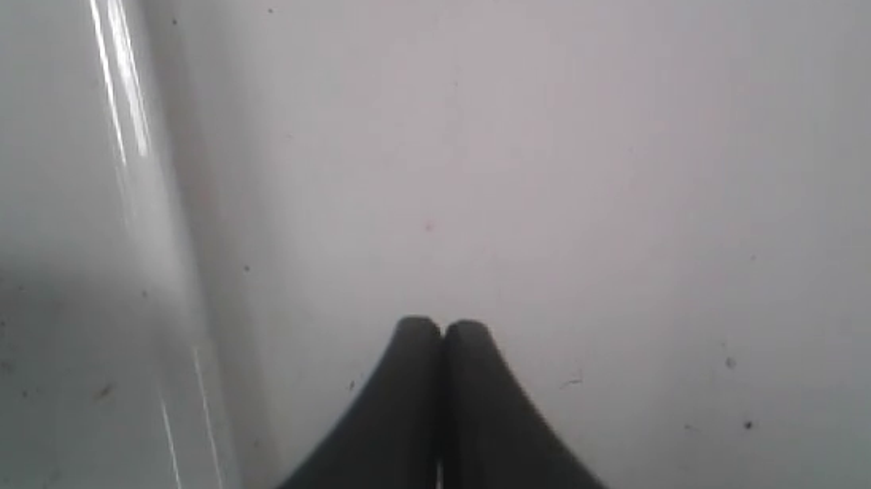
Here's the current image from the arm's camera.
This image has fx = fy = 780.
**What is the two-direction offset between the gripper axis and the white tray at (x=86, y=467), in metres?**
To line the gripper up with the white tray at (x=86, y=467) in its own frame, it should move 0.100 m to the left and 0.084 m down.

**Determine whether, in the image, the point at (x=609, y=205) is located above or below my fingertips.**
The point at (x=609, y=205) appears above the fingertips in the image.

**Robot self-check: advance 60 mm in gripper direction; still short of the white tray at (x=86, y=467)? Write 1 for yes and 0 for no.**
1

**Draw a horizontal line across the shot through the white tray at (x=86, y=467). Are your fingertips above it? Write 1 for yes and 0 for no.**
1.

